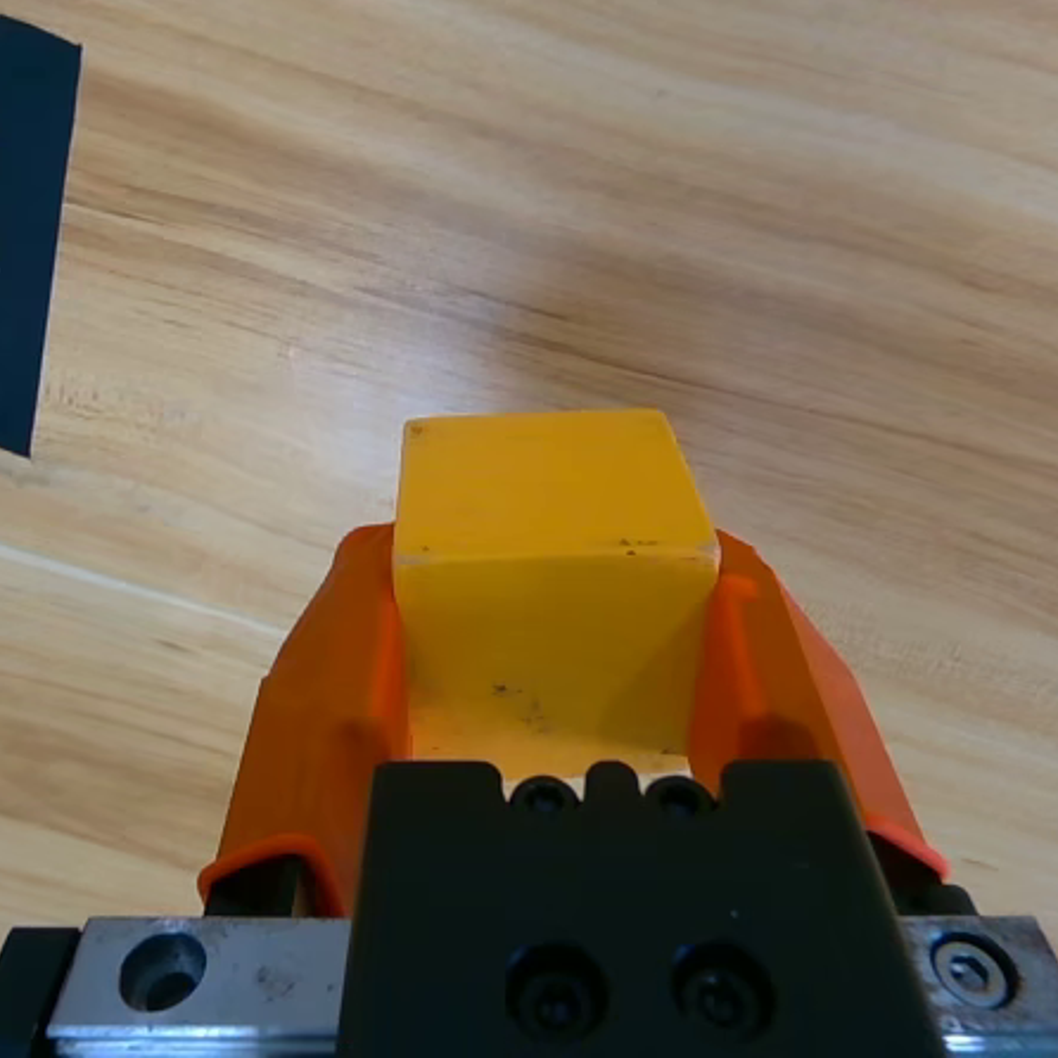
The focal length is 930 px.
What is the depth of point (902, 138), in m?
0.203
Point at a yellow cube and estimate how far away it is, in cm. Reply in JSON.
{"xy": [556, 537], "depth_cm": 12.2}
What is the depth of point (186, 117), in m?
0.213
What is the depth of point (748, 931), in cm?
6.8
